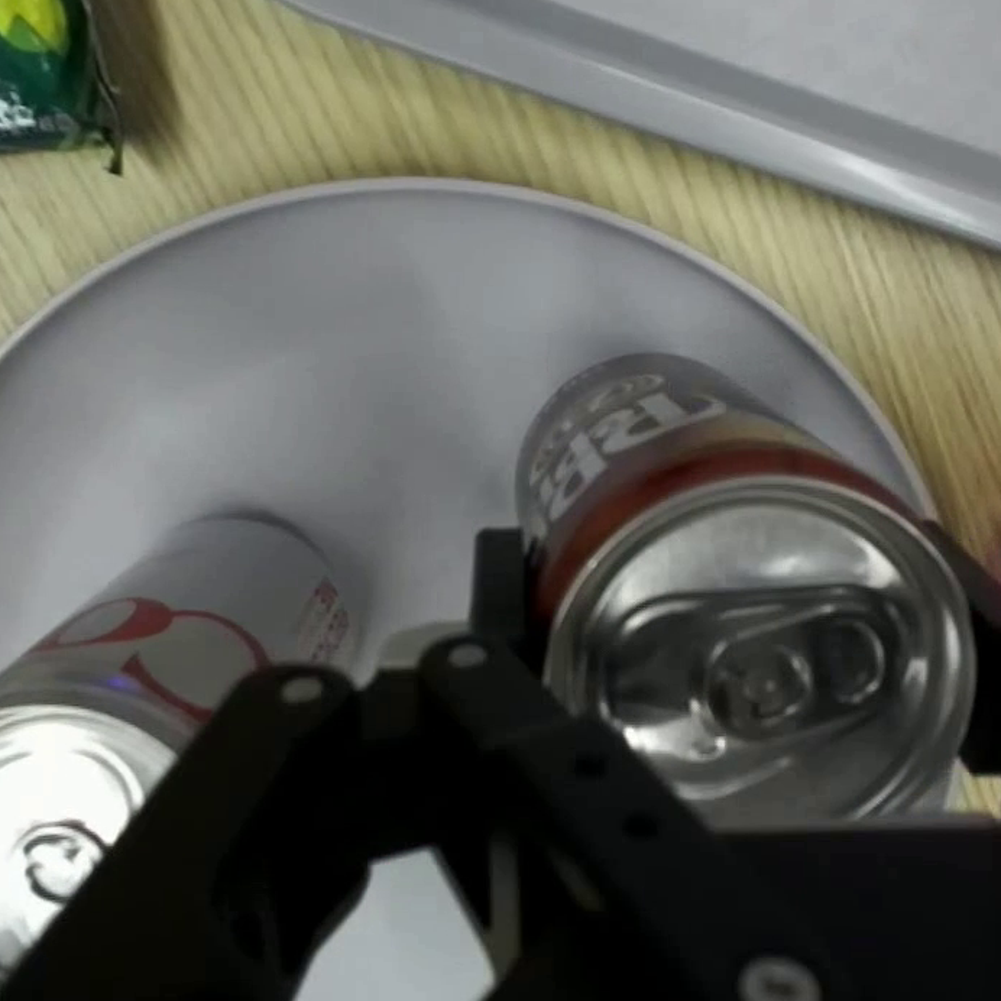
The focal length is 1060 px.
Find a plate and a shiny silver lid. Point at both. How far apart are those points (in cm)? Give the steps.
Plate: at (297, 369), depth ≈ 24.8 cm
Shiny silver lid: at (760, 632), depth ≈ 13.3 cm
Gap across the image ≈ 9.3 cm
Depth gap = 24.8 - 13.3 = 11.5 cm
Distance = √(gap across the image² + depth gap²) = √(9.3² + 11.5²) = 14.8 cm
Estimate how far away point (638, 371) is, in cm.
20.9
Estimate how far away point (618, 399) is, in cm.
18.5
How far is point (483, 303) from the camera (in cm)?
24.2
